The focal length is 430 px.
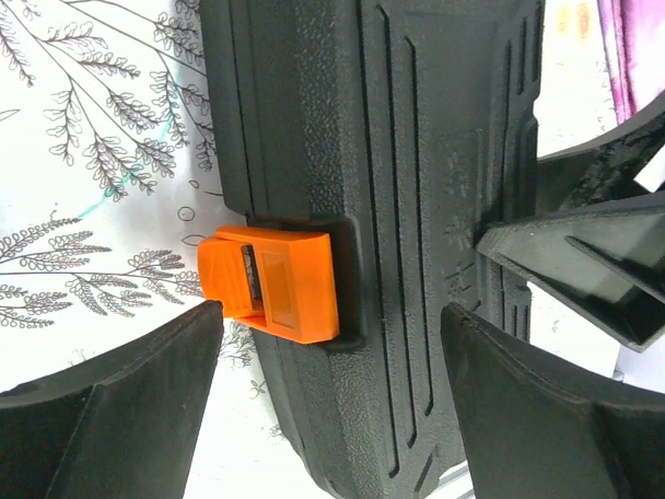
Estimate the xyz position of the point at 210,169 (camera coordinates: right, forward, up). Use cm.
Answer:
(-4.7, 16.7, 3.1)

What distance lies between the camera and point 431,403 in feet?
0.572

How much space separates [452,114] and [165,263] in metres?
0.118

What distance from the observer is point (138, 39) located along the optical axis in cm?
14.3

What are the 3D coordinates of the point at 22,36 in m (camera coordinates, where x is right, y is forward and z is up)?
(-0.089, 0.124, 0.061)

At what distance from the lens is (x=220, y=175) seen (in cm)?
16.9

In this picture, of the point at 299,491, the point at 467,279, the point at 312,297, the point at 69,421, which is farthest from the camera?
the point at 299,491

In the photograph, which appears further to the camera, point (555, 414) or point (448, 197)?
point (448, 197)

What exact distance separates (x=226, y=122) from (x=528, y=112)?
0.427ft

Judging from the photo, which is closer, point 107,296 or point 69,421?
point 69,421

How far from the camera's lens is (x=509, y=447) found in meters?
0.090

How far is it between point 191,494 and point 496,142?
20.0cm

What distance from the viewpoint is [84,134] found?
13.7cm

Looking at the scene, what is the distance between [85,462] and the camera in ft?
0.229

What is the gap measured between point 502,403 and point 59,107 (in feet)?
0.492

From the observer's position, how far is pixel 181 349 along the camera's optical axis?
0.365 feet

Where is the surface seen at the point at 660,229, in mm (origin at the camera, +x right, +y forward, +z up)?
(128, 162, 8)

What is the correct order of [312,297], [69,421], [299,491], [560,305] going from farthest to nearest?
[560,305] > [299,491] > [312,297] > [69,421]

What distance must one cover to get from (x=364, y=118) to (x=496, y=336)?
7.0cm

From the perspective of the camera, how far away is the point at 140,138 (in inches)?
5.84

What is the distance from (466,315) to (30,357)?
0.458 ft

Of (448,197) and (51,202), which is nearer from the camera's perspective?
(51,202)

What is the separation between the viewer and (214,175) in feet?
0.552
